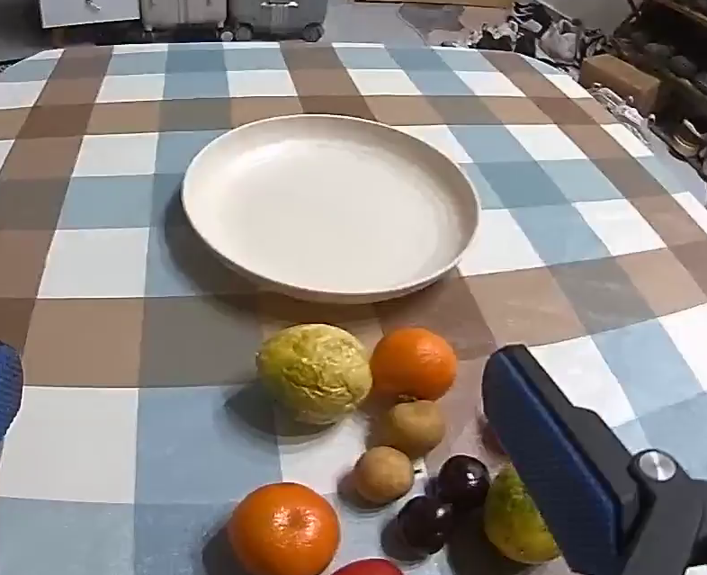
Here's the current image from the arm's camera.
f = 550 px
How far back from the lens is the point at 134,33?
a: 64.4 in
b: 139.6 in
a: 64.4 in
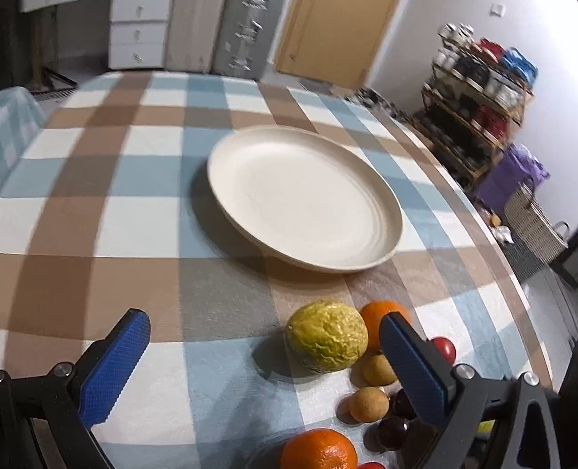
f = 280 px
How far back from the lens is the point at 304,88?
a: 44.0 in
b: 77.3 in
b: 77.3 in
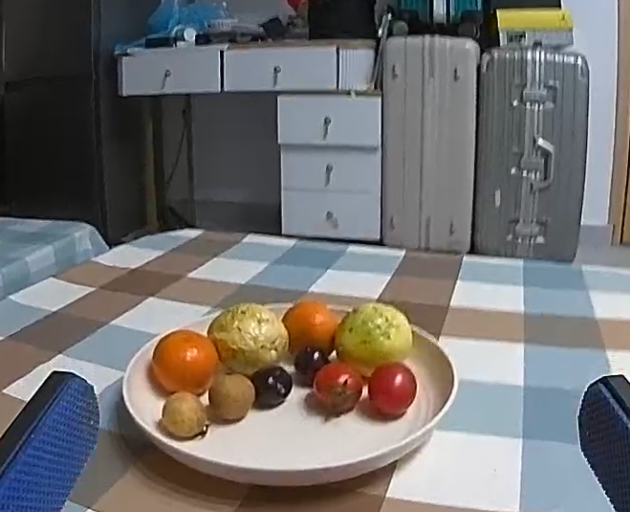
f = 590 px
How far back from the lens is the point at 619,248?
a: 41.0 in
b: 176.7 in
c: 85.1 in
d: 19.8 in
c: 85.1 in
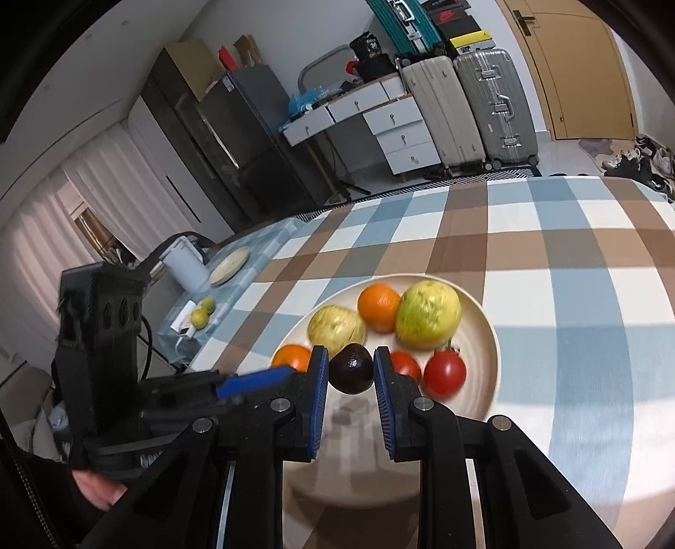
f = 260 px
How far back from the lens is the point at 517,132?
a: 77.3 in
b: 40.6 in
b: 40.6 in
